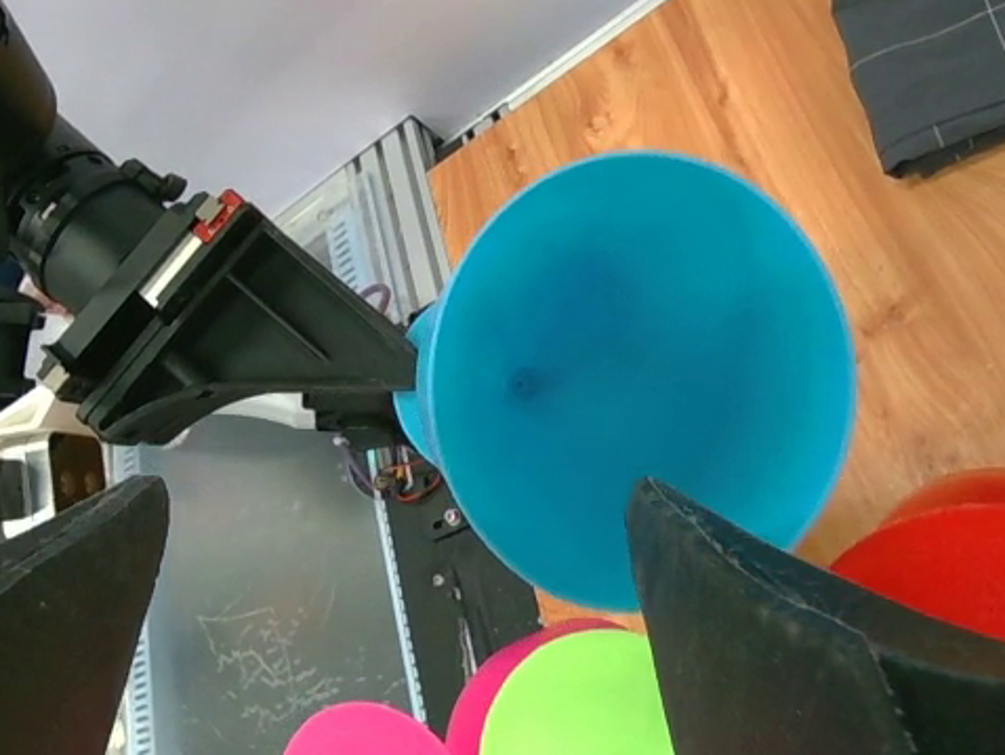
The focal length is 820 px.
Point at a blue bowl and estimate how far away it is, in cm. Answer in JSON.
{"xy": [642, 322], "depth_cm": 19.3}
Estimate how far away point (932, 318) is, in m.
0.474
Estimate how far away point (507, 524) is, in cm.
16.6
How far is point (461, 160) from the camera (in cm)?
74.8
